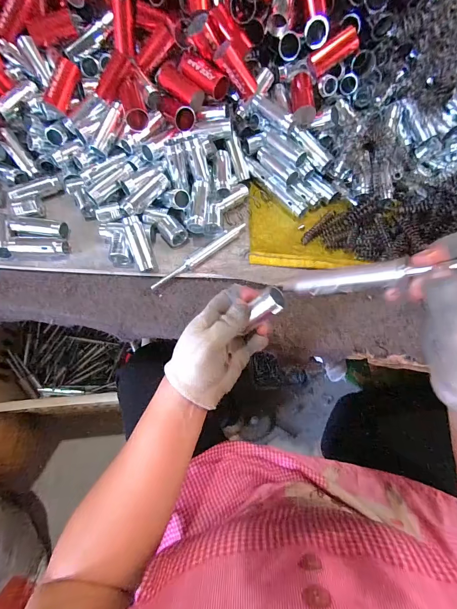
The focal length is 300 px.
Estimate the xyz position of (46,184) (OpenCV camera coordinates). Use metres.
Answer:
(-0.265, -0.175, 0.442)

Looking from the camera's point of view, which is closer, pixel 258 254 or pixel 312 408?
pixel 258 254

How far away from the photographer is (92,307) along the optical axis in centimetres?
38.7

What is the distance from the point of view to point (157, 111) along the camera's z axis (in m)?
0.423

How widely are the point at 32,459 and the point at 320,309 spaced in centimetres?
85.0

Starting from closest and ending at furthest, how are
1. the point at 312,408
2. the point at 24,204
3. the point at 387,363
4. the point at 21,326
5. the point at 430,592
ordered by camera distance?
1. the point at 430,592
2. the point at 387,363
3. the point at 24,204
4. the point at 21,326
5. the point at 312,408

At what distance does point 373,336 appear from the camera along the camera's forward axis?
377 millimetres

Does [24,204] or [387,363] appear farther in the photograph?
[24,204]

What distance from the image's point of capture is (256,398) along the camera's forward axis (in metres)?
0.873

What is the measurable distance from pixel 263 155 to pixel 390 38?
0.221 m

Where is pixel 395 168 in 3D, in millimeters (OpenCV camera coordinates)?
(240, -196, 437)

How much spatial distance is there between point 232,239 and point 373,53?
326mm

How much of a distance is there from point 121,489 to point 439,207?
1.592ft

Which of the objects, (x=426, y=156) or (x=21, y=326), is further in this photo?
(x=21, y=326)

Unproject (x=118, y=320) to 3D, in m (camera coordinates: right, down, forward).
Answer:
(-0.139, 0.021, 0.383)

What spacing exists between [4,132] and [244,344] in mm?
463

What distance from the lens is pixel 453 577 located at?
216mm

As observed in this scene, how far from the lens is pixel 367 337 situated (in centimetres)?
37.6

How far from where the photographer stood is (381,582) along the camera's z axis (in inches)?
8.08

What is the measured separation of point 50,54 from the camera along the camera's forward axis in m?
0.439

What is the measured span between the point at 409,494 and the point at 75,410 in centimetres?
70.4

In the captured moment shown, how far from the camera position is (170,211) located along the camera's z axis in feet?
1.366

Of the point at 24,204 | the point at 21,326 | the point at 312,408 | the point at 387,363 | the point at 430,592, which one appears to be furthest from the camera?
the point at 312,408
